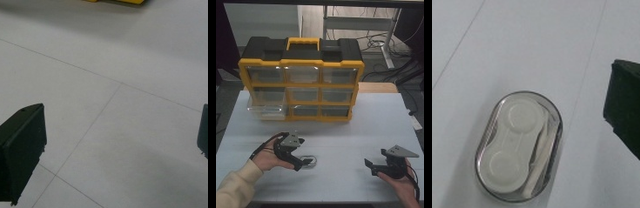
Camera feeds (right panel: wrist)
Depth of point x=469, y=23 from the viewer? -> 7.9 inches
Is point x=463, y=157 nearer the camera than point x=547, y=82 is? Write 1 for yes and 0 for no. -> 1
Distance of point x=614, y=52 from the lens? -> 8.2 inches
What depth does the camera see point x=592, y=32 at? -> 8.4 inches
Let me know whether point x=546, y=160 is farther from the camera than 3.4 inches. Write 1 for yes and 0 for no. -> 1
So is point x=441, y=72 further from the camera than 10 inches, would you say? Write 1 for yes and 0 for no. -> 0
